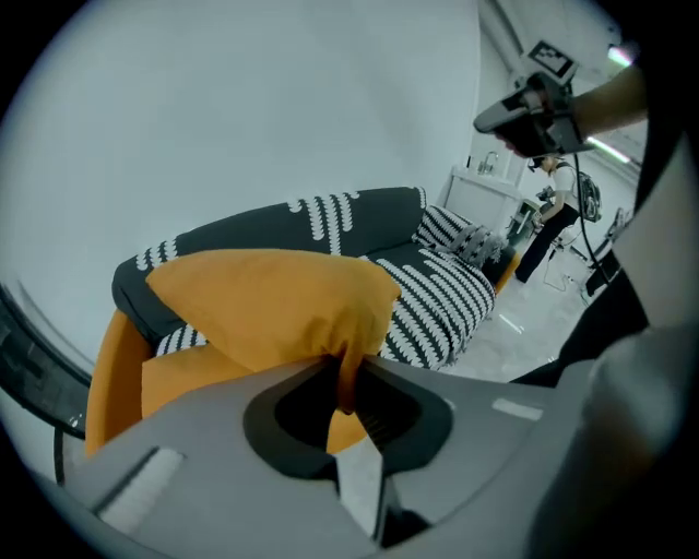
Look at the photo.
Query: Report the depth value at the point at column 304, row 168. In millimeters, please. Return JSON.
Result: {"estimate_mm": 520}
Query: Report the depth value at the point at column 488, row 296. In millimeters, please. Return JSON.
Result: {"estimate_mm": 594}
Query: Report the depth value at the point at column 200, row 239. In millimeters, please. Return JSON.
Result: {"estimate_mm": 399}
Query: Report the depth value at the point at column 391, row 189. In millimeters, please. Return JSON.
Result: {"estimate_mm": 735}
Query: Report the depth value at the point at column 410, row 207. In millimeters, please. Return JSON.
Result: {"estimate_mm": 813}
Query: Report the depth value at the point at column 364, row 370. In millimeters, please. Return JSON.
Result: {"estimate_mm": 91}
